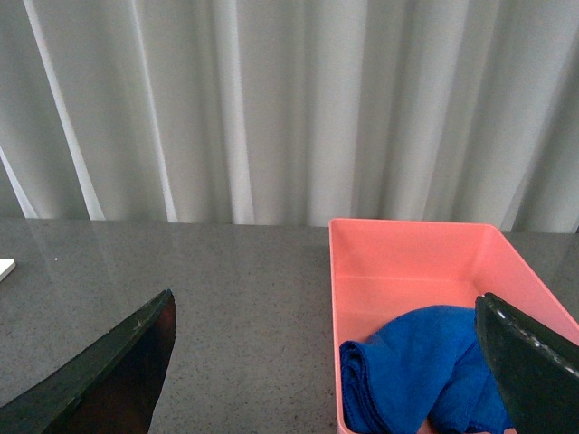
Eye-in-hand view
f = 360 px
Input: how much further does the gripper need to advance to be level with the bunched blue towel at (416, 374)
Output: 16.8 centimeters
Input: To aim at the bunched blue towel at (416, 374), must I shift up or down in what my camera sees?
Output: down
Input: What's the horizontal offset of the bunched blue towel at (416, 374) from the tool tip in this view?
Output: right by 12.4 centimeters
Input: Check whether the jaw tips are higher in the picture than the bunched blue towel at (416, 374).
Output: yes
